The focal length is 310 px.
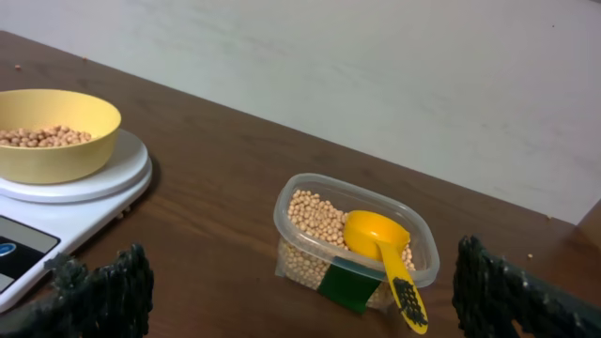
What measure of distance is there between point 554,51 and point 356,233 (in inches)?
20.88

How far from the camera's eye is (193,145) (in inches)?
18.36

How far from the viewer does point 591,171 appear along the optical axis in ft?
2.026

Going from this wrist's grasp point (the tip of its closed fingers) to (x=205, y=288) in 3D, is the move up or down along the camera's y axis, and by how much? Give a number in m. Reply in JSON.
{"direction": "down", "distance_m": 0.073}

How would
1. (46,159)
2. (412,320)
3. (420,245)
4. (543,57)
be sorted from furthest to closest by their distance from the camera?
(543,57), (420,245), (46,159), (412,320)

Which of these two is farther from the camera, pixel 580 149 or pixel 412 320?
pixel 580 149

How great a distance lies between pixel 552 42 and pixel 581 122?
0.173 m

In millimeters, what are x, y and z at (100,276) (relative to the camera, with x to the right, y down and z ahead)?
(-51, 28, 78)

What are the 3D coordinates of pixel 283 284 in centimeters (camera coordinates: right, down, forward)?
(-1.4, 11.4, 29.4)

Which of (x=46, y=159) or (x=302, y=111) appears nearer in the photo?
(x=46, y=159)

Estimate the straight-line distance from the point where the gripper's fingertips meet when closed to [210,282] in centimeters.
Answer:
21.1

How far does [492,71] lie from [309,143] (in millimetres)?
357

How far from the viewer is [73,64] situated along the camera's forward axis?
616mm

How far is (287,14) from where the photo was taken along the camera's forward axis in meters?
0.535

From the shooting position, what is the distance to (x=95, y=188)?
0.285 metres

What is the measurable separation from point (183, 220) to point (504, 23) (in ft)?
1.951

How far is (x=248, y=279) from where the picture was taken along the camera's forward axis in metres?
0.289

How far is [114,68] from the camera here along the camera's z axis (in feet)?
2.084

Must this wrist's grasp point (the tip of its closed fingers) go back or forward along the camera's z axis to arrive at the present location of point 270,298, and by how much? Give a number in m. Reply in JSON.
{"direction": "forward", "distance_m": 0.184}

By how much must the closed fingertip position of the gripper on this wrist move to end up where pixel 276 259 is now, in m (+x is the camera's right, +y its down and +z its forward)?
(-0.022, 0.062, 0.225)

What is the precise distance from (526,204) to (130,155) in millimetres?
773

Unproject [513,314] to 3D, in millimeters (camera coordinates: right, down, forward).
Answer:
(47, 32, 66)

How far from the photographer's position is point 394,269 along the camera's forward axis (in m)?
0.246

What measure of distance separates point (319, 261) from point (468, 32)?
49.2 centimetres

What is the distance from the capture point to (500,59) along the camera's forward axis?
1.770 ft

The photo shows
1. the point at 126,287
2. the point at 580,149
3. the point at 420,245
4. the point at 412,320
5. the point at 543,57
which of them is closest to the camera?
the point at 126,287
